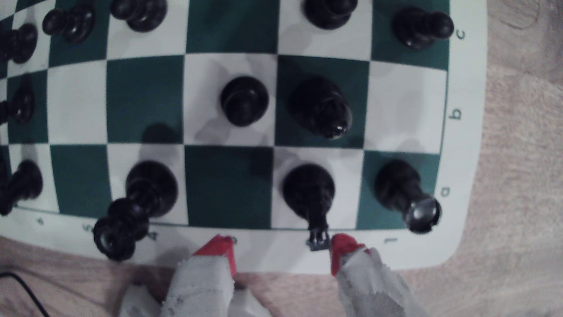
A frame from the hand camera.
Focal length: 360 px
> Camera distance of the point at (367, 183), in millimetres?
approx. 152 millimetres
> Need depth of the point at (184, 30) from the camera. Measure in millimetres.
approx. 127 millimetres
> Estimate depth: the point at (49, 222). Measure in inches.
approx. 5.7 inches
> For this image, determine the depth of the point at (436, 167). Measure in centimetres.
approx. 15.2 centimetres
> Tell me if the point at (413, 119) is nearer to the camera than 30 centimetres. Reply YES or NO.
YES
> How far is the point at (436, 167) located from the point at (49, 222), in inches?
approx. 7.7 inches
